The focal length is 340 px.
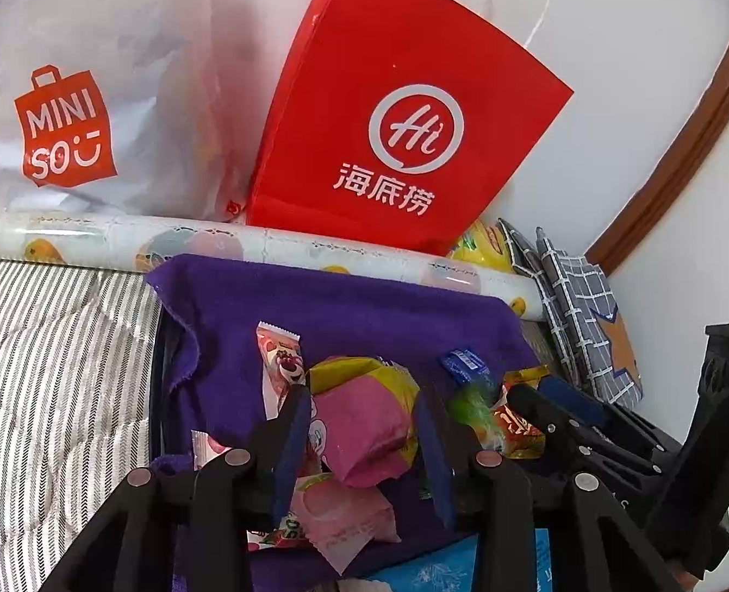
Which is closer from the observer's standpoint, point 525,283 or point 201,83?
point 201,83

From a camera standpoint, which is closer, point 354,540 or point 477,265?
point 354,540

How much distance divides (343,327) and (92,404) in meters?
0.200

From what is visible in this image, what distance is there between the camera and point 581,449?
0.122m

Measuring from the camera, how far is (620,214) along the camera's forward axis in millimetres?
549

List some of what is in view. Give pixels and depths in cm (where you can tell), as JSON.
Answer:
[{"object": "pink strawberry wrapper", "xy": [280, 368], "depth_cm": 19.7}, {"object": "white Miniso bag", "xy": [86, 75]}, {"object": "striped bed cover", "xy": [32, 374]}]

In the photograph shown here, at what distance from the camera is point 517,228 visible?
53.7cm

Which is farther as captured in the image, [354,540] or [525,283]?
[525,283]

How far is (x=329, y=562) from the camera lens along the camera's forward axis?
116 mm

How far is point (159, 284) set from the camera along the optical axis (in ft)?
0.609

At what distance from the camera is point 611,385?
37.8cm

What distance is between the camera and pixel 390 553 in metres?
0.130

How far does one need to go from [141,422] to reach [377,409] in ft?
0.467

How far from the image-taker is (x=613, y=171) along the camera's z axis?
1.521ft

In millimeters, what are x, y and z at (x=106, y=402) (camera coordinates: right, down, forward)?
(-160, 64, 153)

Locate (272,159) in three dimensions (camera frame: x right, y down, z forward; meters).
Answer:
(-0.077, -0.115, 0.257)

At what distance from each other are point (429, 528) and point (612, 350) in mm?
468

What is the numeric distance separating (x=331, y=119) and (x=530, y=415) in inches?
10.04
